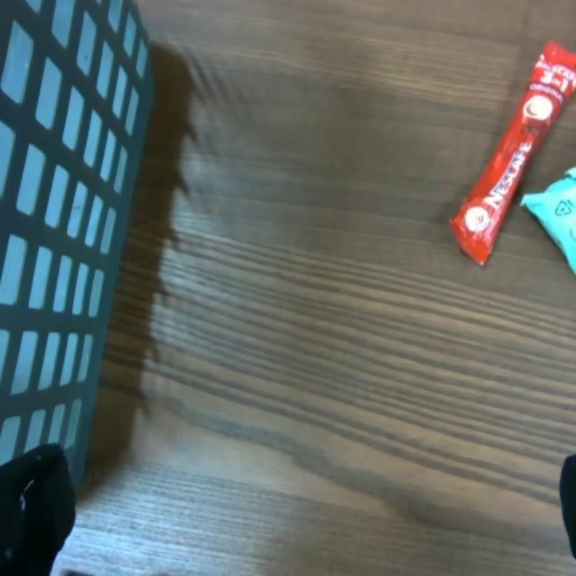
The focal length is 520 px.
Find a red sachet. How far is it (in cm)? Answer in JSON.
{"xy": [564, 69], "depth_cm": 33.5}
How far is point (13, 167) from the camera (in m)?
0.190
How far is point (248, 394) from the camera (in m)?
0.331
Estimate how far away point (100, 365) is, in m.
0.321
